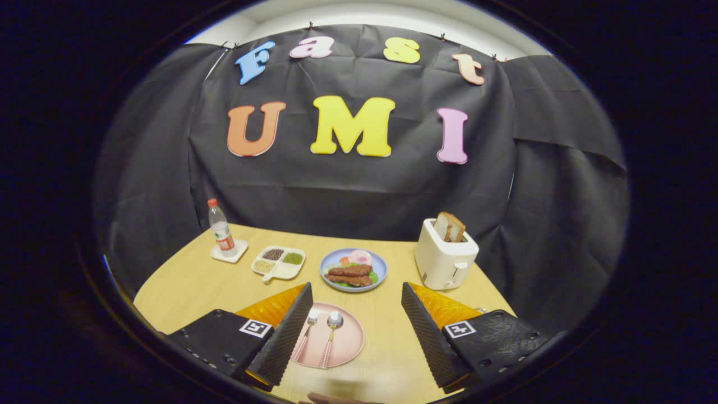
> Can you tell if point 332,128 is closer to the camera than point 325,334?
no
> Can you tell if the white toaster at 445,262 is closer to the camera than point 276,125?
yes
> Can you tell if the divided snack dish at 279,262 is closer to the camera than the fork at 306,334?
no
> Can you tell if point 511,185 is closer to the camera than point 357,77?
no
